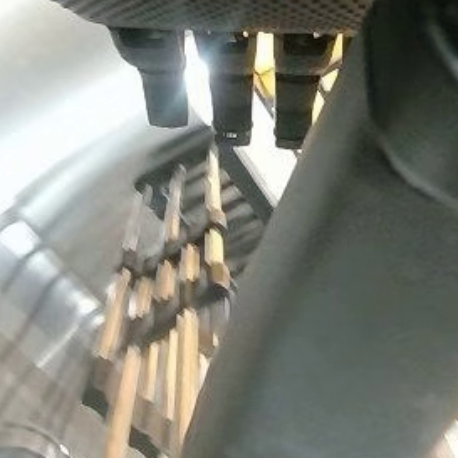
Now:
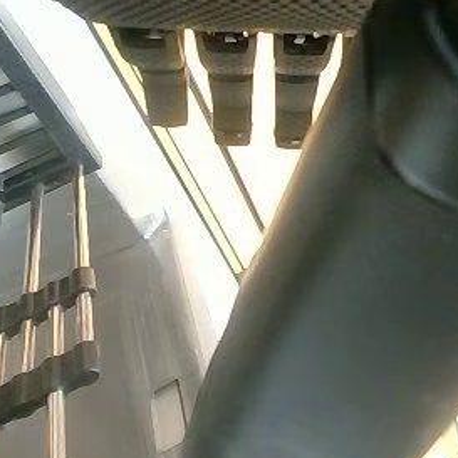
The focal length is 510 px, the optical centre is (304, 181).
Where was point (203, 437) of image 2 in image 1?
on the gripper
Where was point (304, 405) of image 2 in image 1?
on the gripper
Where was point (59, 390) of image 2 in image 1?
out of view
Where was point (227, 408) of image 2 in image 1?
on the gripper
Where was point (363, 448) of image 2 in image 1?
on the gripper
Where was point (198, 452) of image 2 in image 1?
on the gripper
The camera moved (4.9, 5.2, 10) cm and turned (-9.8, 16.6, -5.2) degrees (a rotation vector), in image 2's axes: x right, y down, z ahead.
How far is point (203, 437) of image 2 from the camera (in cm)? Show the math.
Same point in image 1: it moves with the camera, so can't triangulate
Depth by eye ≈ 8.6 cm
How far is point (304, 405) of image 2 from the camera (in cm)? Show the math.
Same point in image 1: it moves with the camera, so can't triangulate
Depth by eye ≈ 7.2 cm
